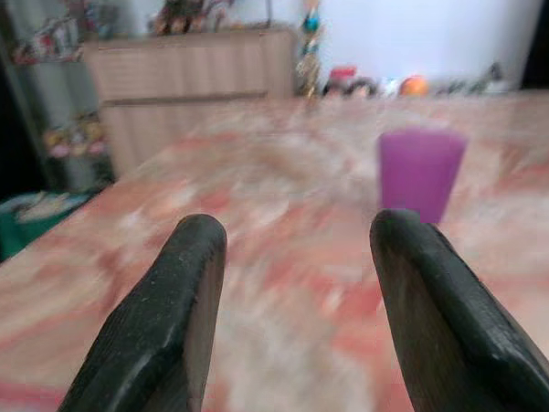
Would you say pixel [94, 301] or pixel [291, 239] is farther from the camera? pixel [291, 239]
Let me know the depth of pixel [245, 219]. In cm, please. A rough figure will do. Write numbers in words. forty centimetres
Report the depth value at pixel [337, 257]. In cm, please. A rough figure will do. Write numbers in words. thirty-three centimetres
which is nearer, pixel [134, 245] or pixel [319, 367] pixel [319, 367]
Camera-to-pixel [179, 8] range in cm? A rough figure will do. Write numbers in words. one hundred sixteen centimetres
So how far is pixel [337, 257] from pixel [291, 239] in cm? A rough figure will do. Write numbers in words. five centimetres
